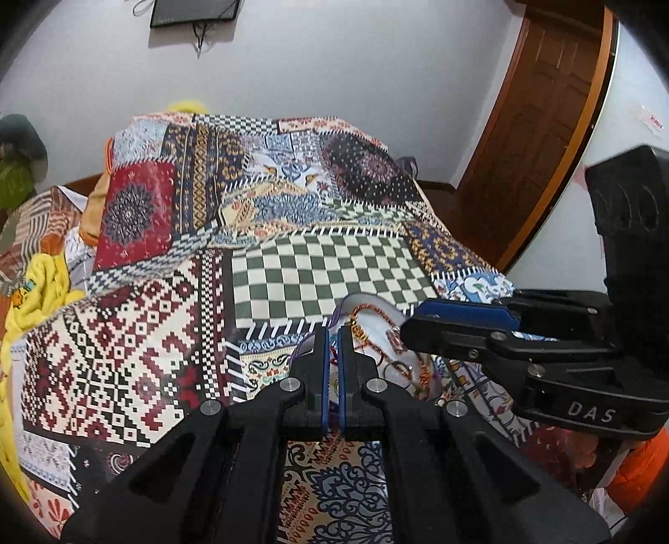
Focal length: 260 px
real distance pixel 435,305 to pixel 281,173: 17.5 inches
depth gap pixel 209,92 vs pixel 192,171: 19.0 inches
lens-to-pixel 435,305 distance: 5.3 inches
